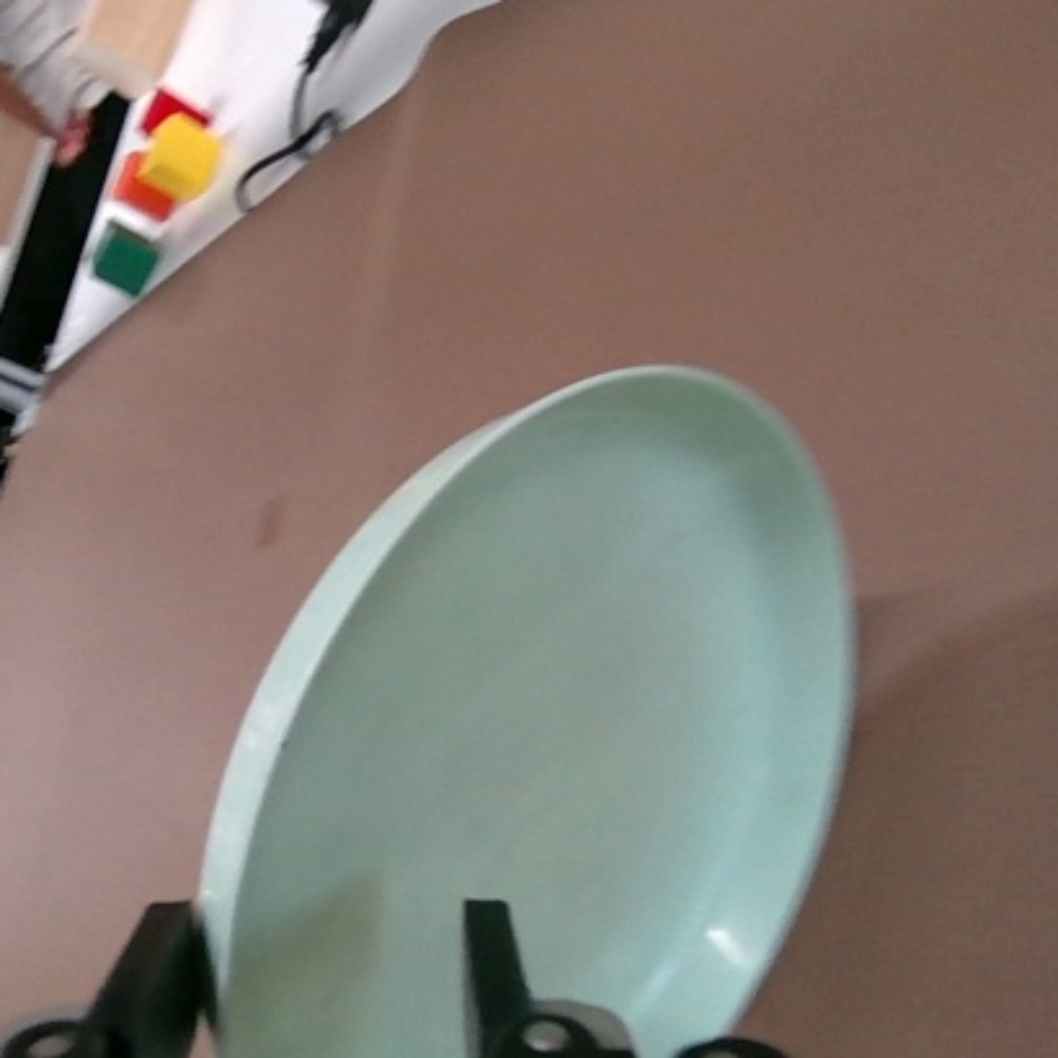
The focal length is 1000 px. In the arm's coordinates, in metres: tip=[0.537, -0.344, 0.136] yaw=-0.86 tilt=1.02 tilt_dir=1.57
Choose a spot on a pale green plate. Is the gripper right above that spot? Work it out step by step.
Pale green plate: pixel (556, 692)
Where the gripper would land: (332, 951)
Offset right in the image ≈ 0.013 m
Offset up in the image ≈ 0.052 m
Image right, in the arm's axes = (cos(yaw), sin(yaw)) = (cos(-0.86), sin(-0.86)) = (0.652, -0.758)
Image up, in the arm's axes = (-sin(yaw), cos(yaw)) = (0.758, 0.652)
Move = offset right · image right + offset up · image up = 0.013 · (0.652, -0.758) + 0.052 · (0.758, 0.652) = (0.048, 0.024) m
New position = tip + move = (0.537, -0.344) + (0.048, 0.024) = (0.585, -0.320) m
Length of the move = √(0.048² + 0.024²) = 0.054 m
Lined up (within 0.02 m)? 0.054 ≥ 0.02, so no
